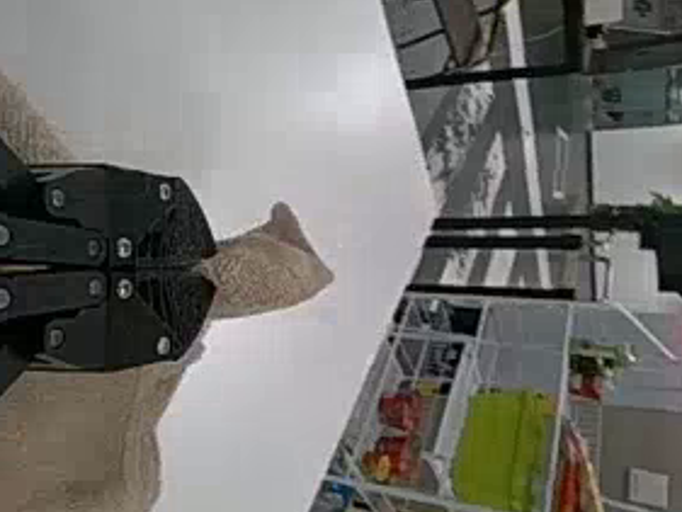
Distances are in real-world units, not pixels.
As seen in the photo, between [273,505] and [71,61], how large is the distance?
38.6 cm

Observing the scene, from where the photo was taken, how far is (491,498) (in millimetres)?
1301

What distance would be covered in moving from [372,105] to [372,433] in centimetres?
124.2

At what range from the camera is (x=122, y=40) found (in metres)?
0.346

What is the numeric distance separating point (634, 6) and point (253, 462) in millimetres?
2024

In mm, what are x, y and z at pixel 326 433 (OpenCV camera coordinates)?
(-14, 186, 554)

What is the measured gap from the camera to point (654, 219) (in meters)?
1.704

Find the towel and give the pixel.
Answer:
(268, 272)

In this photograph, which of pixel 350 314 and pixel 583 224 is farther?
pixel 583 224

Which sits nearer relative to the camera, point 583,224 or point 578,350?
point 578,350

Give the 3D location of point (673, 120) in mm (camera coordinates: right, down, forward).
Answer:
(6060, -2485, 9032)

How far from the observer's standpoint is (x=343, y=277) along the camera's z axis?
58.5 cm

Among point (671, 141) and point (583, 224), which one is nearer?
point (583, 224)

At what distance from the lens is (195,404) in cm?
39.9

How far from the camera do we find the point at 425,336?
1984mm

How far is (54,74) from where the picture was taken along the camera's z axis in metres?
0.309

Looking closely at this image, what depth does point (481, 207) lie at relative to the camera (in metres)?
4.068

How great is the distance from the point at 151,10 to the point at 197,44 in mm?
41
